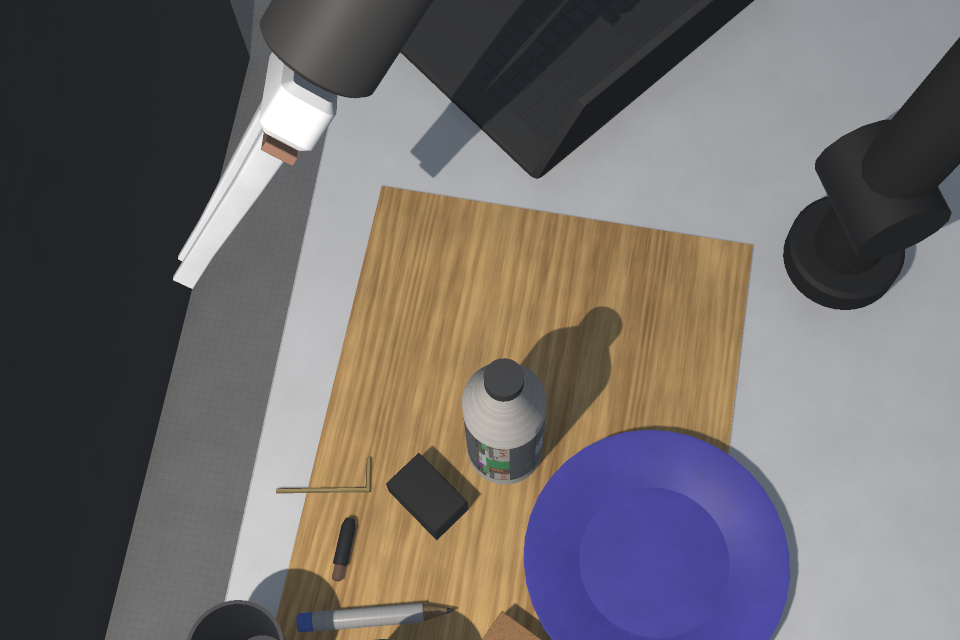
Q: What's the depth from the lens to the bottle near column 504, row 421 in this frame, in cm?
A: 92.9 cm
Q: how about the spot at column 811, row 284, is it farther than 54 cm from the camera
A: yes
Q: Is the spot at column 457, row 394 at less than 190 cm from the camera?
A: yes
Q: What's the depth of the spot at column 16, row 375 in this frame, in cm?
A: 135.9 cm
